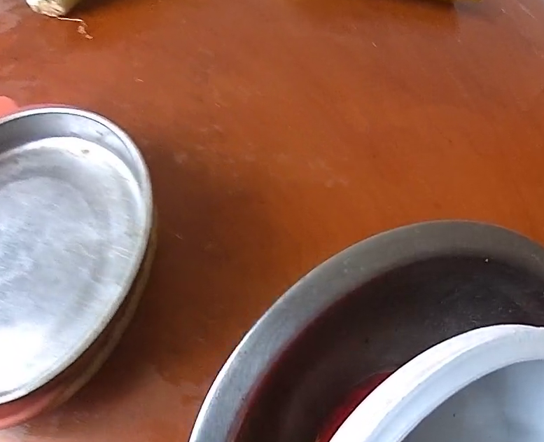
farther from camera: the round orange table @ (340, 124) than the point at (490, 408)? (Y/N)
Y
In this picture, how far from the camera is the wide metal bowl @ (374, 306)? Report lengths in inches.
3.9 inches
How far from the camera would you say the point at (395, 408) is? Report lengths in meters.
0.071 meters
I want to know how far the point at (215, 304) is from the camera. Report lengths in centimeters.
19.4 centimeters
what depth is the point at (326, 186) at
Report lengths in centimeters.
24.0 centimeters
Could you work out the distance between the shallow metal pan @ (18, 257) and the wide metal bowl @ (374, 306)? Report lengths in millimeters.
151 millimeters
